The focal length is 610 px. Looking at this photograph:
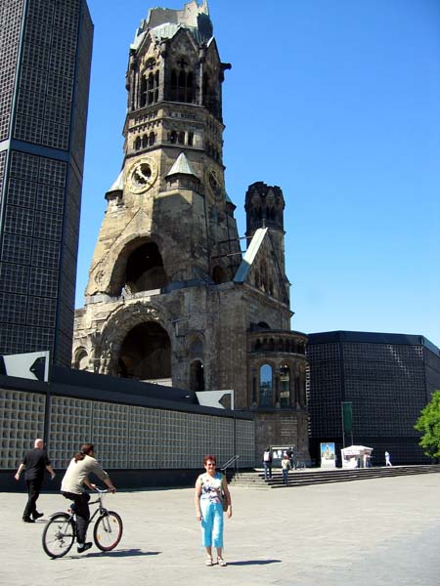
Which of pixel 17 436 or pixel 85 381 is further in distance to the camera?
pixel 85 381

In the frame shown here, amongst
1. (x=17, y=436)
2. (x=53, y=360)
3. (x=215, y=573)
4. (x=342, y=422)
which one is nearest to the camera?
(x=215, y=573)

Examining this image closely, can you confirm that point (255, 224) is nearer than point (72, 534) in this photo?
No

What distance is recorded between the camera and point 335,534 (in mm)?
12008

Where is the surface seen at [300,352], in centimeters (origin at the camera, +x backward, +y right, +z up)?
(-4962, 656, -481)

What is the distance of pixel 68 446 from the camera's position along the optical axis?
77.9 ft

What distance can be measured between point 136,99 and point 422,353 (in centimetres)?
3912

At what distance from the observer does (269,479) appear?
103 feet

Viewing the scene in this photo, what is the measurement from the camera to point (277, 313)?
54.5 meters

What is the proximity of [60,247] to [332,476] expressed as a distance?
21833mm

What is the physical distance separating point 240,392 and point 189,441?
16.3m

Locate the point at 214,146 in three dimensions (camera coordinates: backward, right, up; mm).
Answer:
(-59469, -524, 14244)

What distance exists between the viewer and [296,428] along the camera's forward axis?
46.9 metres

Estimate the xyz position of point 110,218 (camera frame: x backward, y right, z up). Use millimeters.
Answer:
(-56469, -10178, 6921)

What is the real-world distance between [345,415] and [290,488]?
25.0 metres

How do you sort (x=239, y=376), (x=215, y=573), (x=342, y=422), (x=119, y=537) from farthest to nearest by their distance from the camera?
(x=342, y=422) → (x=239, y=376) → (x=119, y=537) → (x=215, y=573)

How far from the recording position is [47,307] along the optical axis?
37.4 metres

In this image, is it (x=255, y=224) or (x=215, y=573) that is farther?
(x=255, y=224)

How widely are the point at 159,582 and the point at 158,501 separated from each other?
12919mm

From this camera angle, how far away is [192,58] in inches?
2345

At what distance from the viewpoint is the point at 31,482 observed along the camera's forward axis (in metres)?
13.0

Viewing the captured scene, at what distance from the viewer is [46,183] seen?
127 feet

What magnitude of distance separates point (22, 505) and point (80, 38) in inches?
1393
